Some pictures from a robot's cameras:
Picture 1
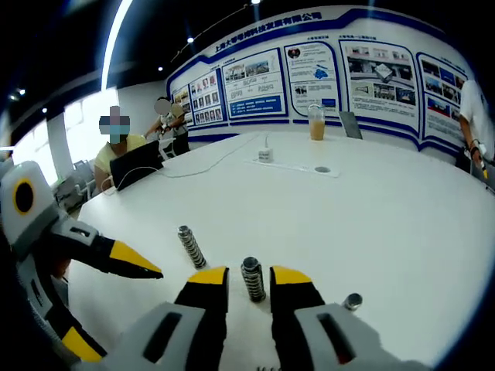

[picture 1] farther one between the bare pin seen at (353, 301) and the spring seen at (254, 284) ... The spring.
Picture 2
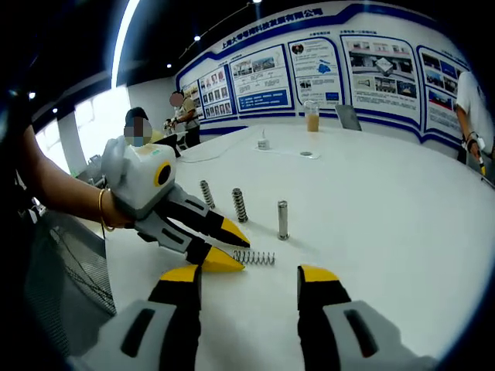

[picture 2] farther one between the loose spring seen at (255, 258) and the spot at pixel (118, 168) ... The loose spring seen at (255, 258).
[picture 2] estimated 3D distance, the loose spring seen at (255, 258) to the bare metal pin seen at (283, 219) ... 5.8 cm.
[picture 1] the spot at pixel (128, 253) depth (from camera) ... 9.6 cm.
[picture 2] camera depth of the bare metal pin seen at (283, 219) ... 19.9 cm.
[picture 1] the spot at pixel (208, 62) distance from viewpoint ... 237.1 cm.
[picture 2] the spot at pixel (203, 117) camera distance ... 368.6 cm.
